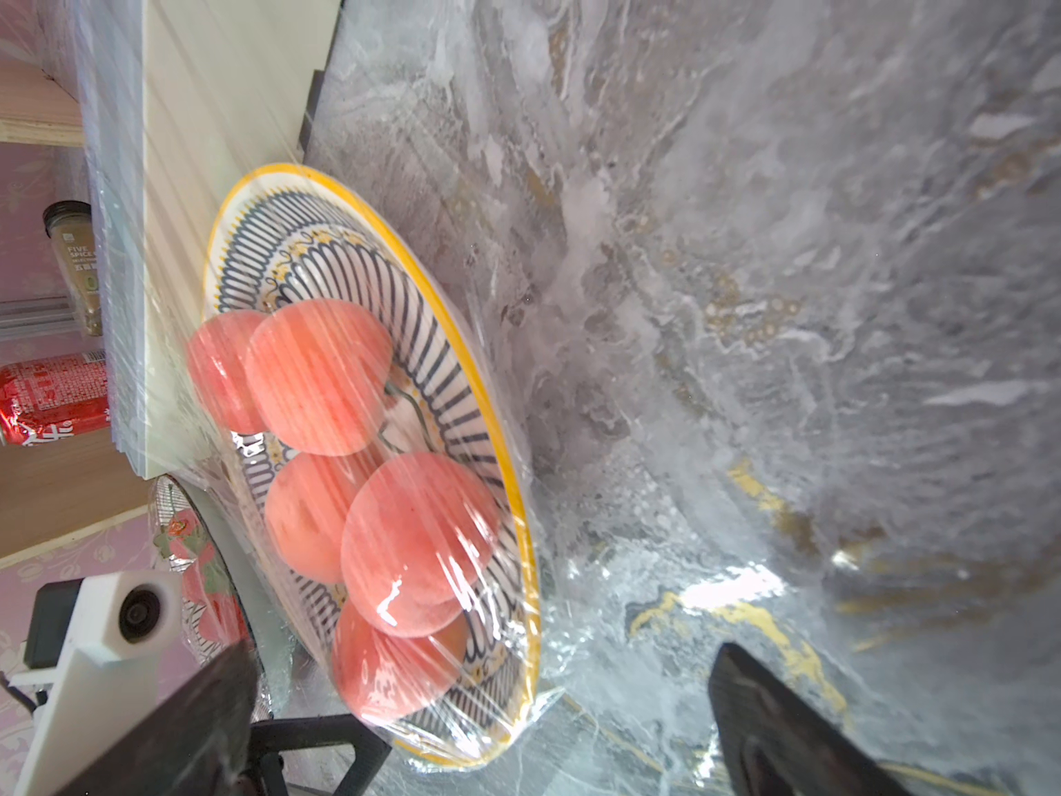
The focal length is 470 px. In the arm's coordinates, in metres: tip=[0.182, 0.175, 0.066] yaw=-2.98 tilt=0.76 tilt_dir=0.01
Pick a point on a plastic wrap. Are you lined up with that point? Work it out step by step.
Plastic wrap: at (422, 544)
Spot straight below the gripper: (538, 616)
Gap right in the image: about -0.035 m
Gap up in the image: about 0.004 m
Image right, in the arm's axes = (cos(yaw), sin(yaw)) = (cos(-2.98), sin(-2.98)) = (-0.987, -0.161)
Image up, in the arm's axes = (-sin(yaw), cos(yaw)) = (0.161, -0.987)
Move = gap right * image right + gap up * image up = -0.035 * (-0.987, -0.161) + 0.004 * (0.161, -0.987) = (0.035, 0.002) m
Goal = tip + move = (0.182, 0.175) + (0.035, 0.002) = (0.217, 0.177) m
Distance to move = sqrt(0.035^2 + 0.002^2) = 0.035 m
Lined up (within 0.02 m)? 0.035 >= 0.02, so no
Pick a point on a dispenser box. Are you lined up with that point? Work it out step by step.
Dispenser box: at (229, 143)
Spot straight below the gripper: (538, 616)
Gap right in the image: about -0.145 m
Gap up in the image: about 0.104 m
Image right, in the arm's axes = (cos(yaw), sin(yaw)) = (cos(-2.98), sin(-2.98)) = (-0.987, -0.161)
Image up, in the arm's axes = (-sin(yaw), cos(yaw)) = (0.161, -0.987)
Move = gap right * image right + gap up * image up = -0.145 * (-0.987, -0.161) + 0.104 * (0.161, -0.987) = (0.160, -0.079) m
Goal = tip + move = (0.182, 0.175) + (0.160, -0.079) = (0.342, 0.096) m
Distance to move = sqrt(0.160^2 + (-0.079)^2) = 0.178 m
Lined up (within 0.02 m)? 0.178 >= 0.02, so no
